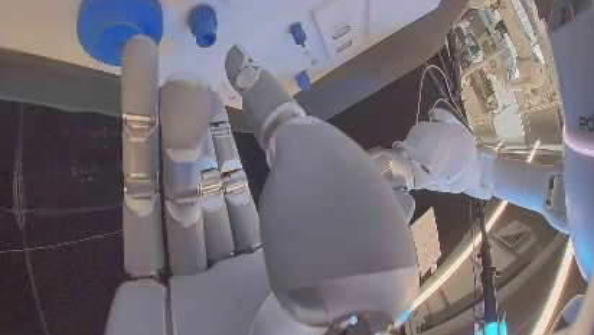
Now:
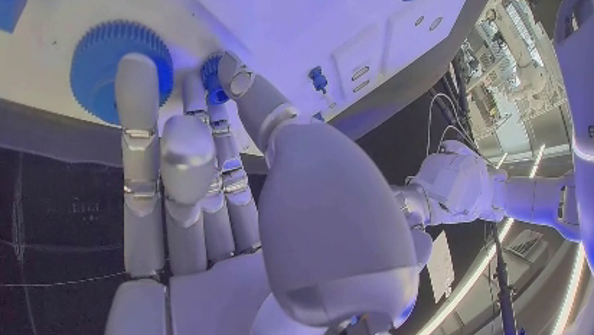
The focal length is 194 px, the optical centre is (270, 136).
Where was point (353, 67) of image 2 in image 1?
[333, 25]
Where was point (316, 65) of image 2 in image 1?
[295, 21]
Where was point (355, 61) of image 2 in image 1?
[334, 19]
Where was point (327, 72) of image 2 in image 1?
[307, 28]
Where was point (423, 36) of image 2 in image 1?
[407, 3]
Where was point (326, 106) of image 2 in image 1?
[309, 63]
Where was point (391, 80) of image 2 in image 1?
[378, 45]
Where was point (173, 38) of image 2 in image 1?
out of view
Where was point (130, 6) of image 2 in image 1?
out of view
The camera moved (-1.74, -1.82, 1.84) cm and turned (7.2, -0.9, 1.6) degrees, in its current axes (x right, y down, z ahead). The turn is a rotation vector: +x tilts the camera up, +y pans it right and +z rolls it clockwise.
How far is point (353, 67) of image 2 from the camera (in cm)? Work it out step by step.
In image 1: (333, 25)
Lens distortion: too large to triangulate
Estimated depth ≈ 19.8 cm
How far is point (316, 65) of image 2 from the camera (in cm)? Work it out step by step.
In image 1: (295, 21)
Lens distortion: too large to triangulate
Estimated depth ≈ 18.1 cm
